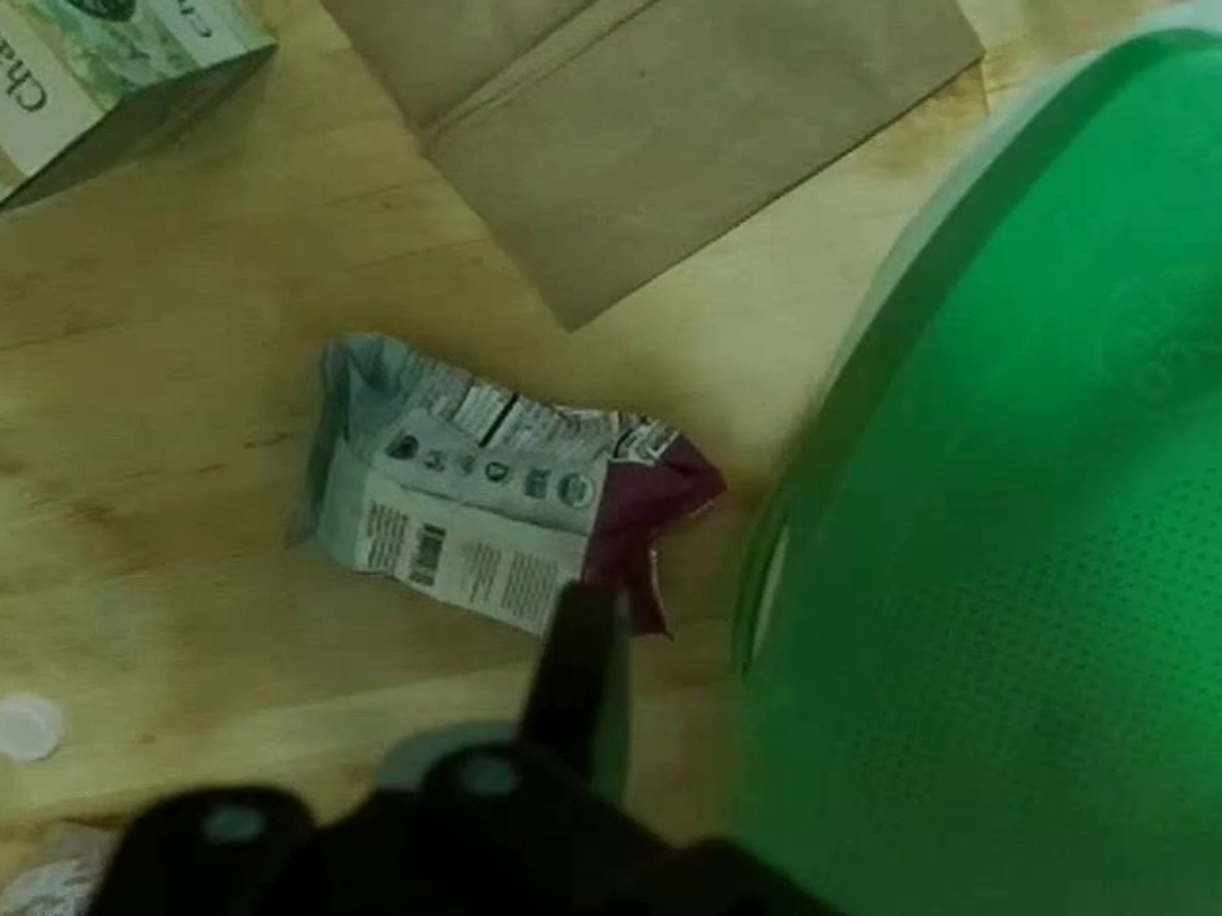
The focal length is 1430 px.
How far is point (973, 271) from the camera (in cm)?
26.2
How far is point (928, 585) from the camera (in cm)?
28.0
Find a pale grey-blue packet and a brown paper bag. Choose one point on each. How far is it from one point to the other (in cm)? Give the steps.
Pale grey-blue packet: pixel (484, 486), depth ≈ 46.9 cm
Brown paper bag: pixel (649, 26), depth ≈ 45.5 cm
Gap in the image plane ≈ 15.7 cm
Depth gap = 46.9 - 45.5 = 1.4 cm
Distance = √(gap in the image plane² + depth gap²) = √(15.7² + 1.4²) = 15.8 cm
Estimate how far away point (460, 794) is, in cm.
11.3
